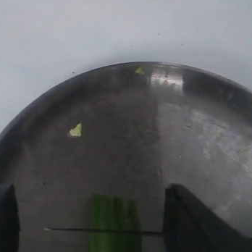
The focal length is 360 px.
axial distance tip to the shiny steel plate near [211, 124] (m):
0.149
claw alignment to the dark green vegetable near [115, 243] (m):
right 0.014; down 0.067
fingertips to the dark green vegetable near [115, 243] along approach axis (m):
0.063
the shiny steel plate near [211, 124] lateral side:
right
